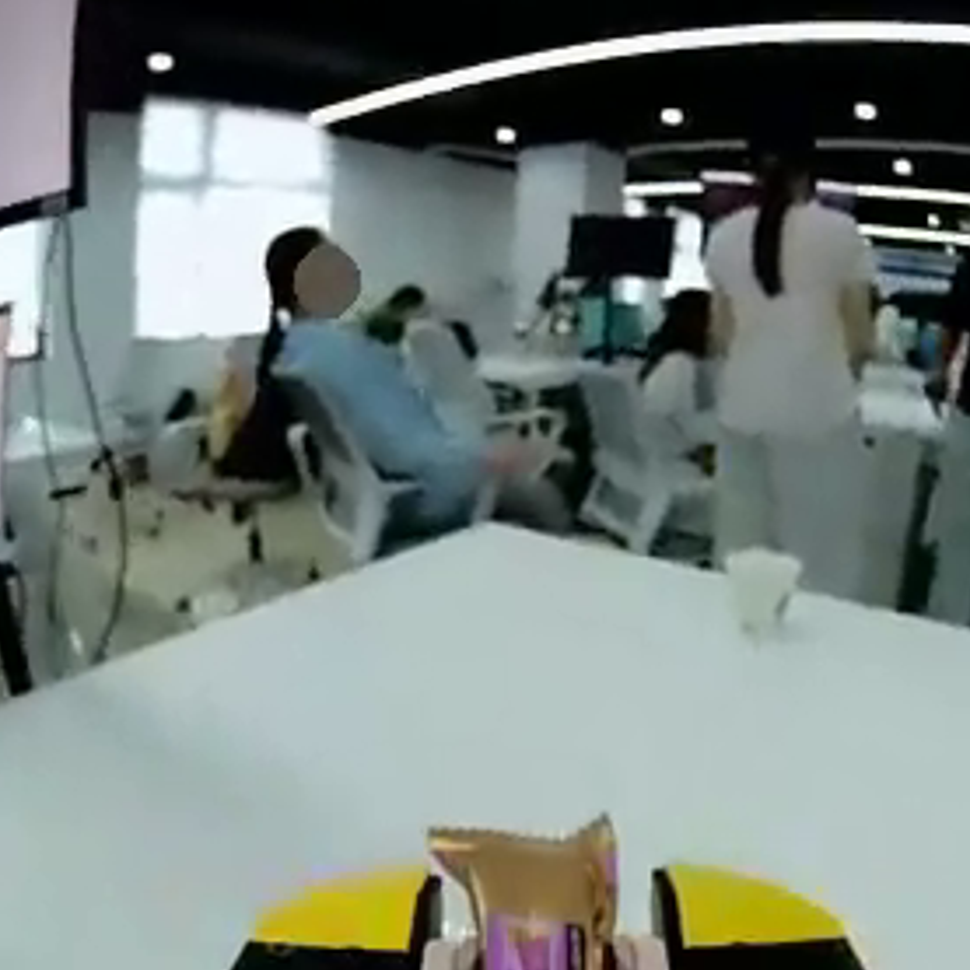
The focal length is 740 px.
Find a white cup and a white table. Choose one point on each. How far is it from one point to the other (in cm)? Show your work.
White cup: pixel (761, 590), depth ≈ 70.5 cm
White table: pixel (922, 817), depth ≈ 43.9 cm
Offset across the image ≈ 14.9 cm
Depth offset = 70.5 − 43.9 = 26.6 cm
Total distance = √(offset across the image² + depth offset²) = √(14.9² + 26.6²) = 30.5 cm
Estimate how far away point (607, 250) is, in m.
3.67
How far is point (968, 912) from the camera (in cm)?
34.6
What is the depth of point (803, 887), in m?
0.39
